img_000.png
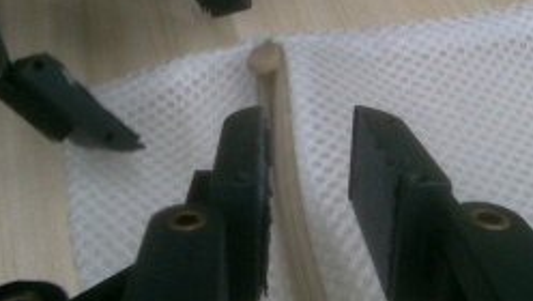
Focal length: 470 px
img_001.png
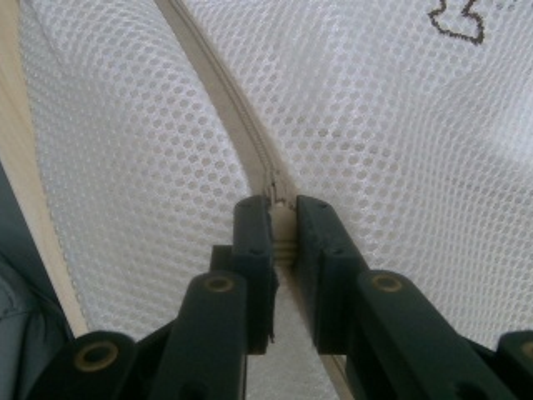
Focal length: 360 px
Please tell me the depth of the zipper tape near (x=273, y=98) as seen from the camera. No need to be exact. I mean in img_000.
I'd say 7in.
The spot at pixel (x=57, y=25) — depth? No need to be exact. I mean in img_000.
Estimated at 7in.
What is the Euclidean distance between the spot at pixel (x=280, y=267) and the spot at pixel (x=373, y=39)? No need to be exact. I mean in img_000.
Roughly 4in in a straight line.
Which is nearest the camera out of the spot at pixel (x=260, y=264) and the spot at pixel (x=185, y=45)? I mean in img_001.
Pretty sure it's the spot at pixel (x=260, y=264).
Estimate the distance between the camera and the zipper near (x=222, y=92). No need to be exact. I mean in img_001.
5in from the camera.
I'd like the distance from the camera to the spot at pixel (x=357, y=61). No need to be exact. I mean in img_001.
Close to 5in.
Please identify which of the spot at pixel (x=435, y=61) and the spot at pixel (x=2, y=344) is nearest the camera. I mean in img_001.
It looks like the spot at pixel (x=435, y=61) is nearer.
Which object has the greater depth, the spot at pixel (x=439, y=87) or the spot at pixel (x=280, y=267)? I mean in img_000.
I think the spot at pixel (x=439, y=87).
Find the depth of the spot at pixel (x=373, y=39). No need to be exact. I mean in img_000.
It's roughly 7in from the lens.
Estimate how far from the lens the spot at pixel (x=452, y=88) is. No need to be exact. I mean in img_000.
Depth: 7in.
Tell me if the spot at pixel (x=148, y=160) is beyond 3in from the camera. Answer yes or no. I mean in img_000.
Yes
